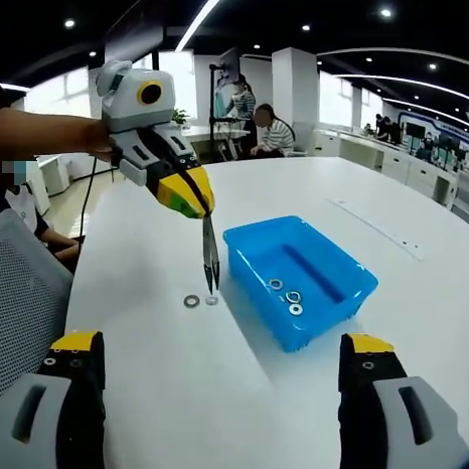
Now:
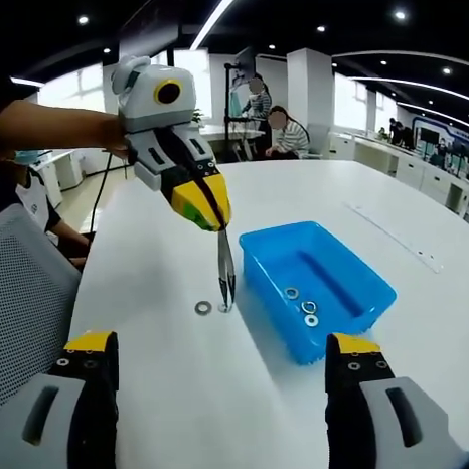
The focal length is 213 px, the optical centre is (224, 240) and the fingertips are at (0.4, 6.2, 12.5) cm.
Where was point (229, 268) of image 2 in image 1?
[213, 256]
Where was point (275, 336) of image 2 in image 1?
[261, 326]
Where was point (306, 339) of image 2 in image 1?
[291, 327]
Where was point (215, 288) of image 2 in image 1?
[201, 278]
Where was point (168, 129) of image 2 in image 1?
[150, 128]
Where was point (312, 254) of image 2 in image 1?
[295, 247]
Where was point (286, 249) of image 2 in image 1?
[269, 243]
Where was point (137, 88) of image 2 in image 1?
[121, 90]
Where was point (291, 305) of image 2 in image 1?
[275, 295]
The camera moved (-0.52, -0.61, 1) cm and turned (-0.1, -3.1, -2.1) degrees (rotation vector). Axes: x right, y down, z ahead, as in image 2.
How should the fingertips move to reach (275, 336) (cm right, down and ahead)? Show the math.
Match in image 1: (261, 326)
Lens distortion: too large to triangulate
Depth by eye ~ 19.9 cm
Right of the camera ~ 5.2 cm
Down from the camera ~ 9.9 cm
From the fingertips = (right, down, depth) - fingertips = (5.2, 9.9, 19.9) - (0.4, 6.2, 12.5) = (4.8, 3.7, 7.4) cm
Would closing now pinch that exact spot? no
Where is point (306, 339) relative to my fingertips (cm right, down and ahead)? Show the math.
Match in image 1: (291, 327)
Lens distortion: too large to triangulate
Depth by eye ~ 14.7 cm
Right of the camera ~ 6.5 cm
Down from the camera ~ 7.8 cm
From the fingertips = (right, down, depth) - fingertips = (6.5, 7.8, 14.7) - (0.4, 6.2, 12.5) = (6.1, 1.6, 2.2) cm
Would closing now pinch that exact spot? no
